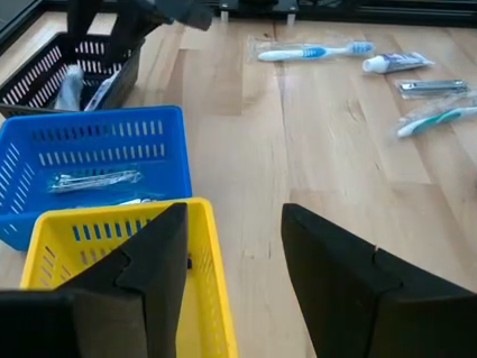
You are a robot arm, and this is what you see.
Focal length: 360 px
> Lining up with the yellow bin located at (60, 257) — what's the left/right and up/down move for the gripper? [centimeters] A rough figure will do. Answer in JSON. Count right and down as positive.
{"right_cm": -11, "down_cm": 9}
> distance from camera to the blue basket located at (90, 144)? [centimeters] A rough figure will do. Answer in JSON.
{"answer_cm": 33}
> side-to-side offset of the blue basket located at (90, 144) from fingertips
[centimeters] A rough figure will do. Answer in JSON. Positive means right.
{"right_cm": -12}
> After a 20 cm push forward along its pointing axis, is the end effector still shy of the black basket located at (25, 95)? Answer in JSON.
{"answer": true}
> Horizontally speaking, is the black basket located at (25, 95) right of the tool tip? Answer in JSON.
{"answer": false}
